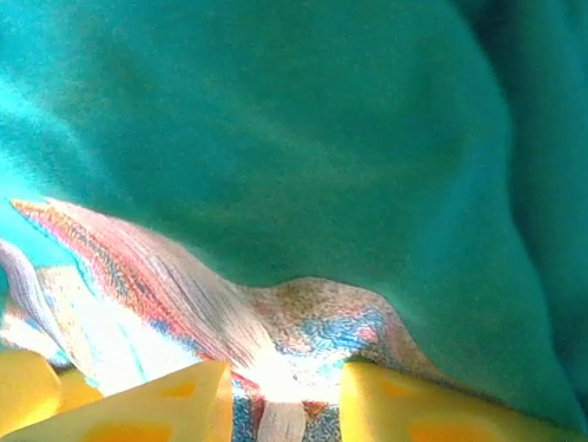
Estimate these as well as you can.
| depth reading for the spot at pixel (24, 438) | 2.6 inches. |
| viewer distance to the spot at pixel (573, 146) | 2.4 inches. |
| the spot at pixel (500, 255) z distance from camera | 2.6 inches. |
| the spot at pixel (306, 333) depth from viewpoint | 3.5 inches. |
| real distance the spot at pixel (306, 333) to the spot at pixel (475, 189) | 1.5 inches. |
| the spot at pixel (193, 437) depth value | 2.6 inches. |
| measured depth of the spot at pixel (554, 360) | 2.8 inches. |
| the spot at pixel (475, 189) depth | 2.6 inches. |
